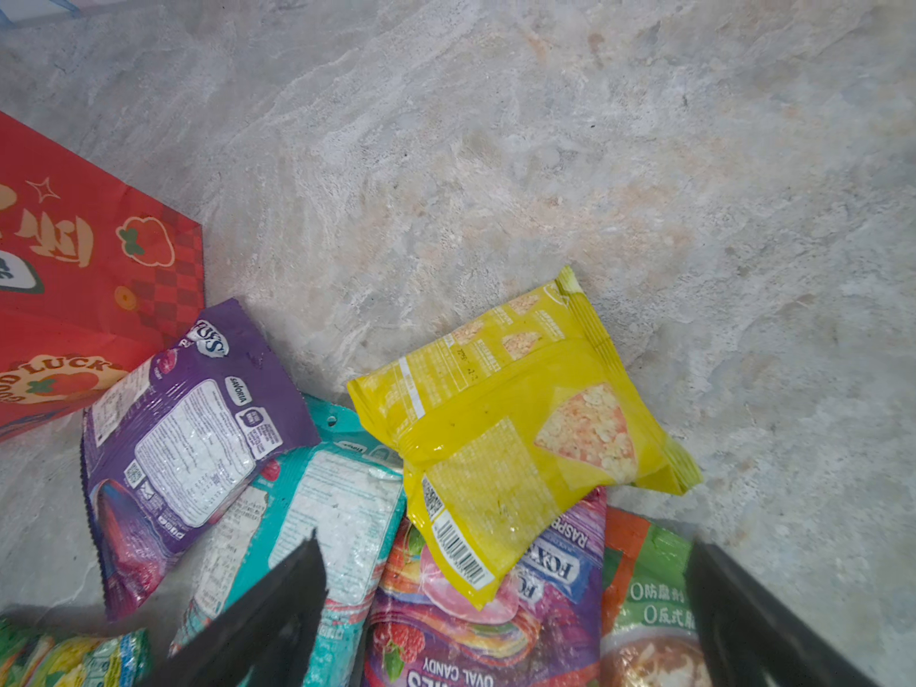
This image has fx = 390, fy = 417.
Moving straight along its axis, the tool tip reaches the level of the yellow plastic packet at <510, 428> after 7.0cm.
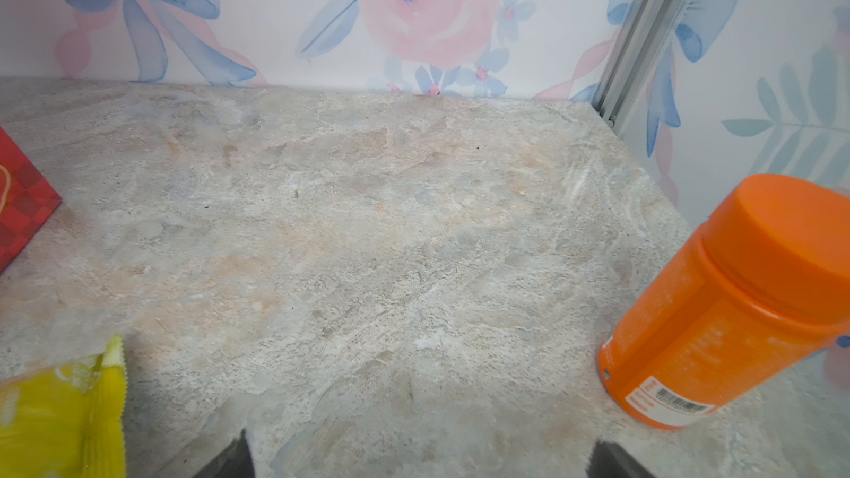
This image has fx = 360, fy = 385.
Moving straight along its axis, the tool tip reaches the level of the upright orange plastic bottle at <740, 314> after 3.8cm.
